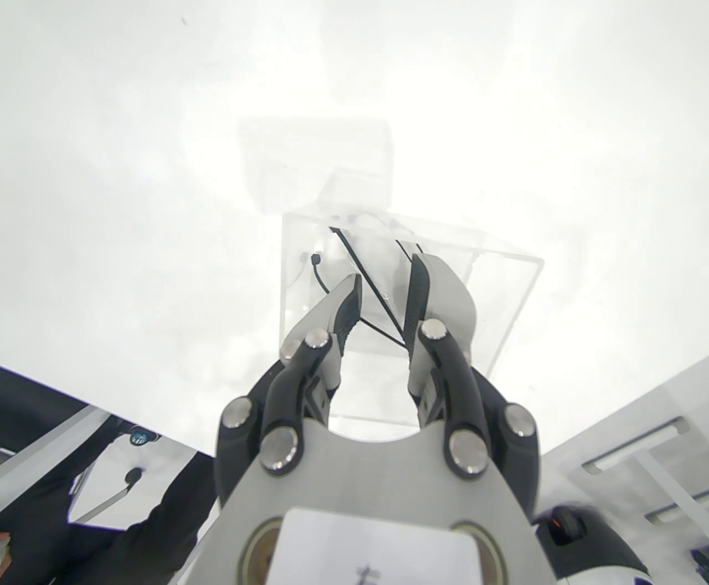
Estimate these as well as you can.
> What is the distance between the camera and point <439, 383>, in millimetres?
75
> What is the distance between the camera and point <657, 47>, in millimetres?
100
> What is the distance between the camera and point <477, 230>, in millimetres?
129
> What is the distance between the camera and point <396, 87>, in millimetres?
104
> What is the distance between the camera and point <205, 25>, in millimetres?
96
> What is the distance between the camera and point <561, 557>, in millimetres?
1229
